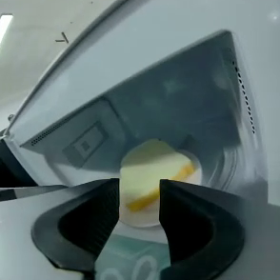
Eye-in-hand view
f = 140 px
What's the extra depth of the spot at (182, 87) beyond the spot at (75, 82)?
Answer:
Roughly 8.5 inches.
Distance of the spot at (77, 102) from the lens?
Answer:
Roughly 3.4 inches.
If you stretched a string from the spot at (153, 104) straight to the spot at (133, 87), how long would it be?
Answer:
Roughly 2.6 inches.
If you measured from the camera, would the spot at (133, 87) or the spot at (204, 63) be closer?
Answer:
The spot at (204, 63).
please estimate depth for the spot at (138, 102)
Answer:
Roughly 14.1 inches.
